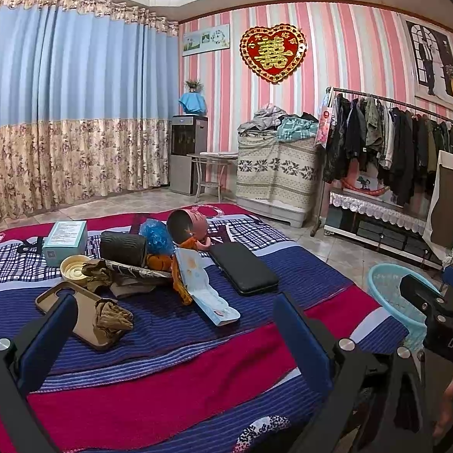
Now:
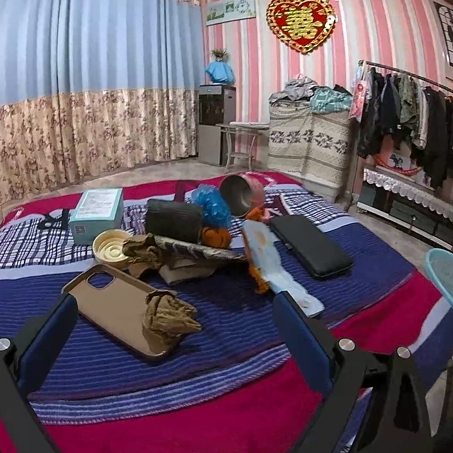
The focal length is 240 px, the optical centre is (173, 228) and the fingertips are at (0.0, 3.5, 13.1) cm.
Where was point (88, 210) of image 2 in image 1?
[58, 238]
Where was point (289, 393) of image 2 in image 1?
[198, 377]
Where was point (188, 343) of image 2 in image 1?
[126, 339]
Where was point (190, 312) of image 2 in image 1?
[127, 315]
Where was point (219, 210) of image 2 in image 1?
[159, 240]
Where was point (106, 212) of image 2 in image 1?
[72, 241]
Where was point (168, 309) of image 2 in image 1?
[109, 311]
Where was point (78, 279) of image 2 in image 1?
[48, 292]
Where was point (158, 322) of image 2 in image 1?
[102, 320]
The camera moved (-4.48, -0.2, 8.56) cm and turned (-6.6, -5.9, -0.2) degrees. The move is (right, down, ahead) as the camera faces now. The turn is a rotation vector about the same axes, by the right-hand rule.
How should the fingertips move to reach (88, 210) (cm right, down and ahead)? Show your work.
Match in image 1: (58, 238)
Lens distortion: too large to triangulate
Depth by eye ≈ 35.5 cm
Right of the camera ≈ -13.2 cm
Down from the camera ≈ -2.8 cm
Offset = (right, down, depth) − fingertips = (-13.2, -2.8, 35.5) − (0.0, 3.5, 13.1) = (-13.2, -6.3, 22.4) cm
Would closing now pinch that exact spot? no
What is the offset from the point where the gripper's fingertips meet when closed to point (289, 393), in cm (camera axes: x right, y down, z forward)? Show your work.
Match in image 1: (198, 377)
Lens distortion: too large to triangulate
Depth by eye ≈ 14.5 cm
Right of the camera ≈ 9.6 cm
Down from the camera ≈ 13.7 cm
Offset = (right, down, depth) − fingertips = (9.6, 13.7, 14.5) − (0.0, 3.5, 13.1) = (9.6, 10.2, 1.4) cm
Would closing now pinch that exact spot? no
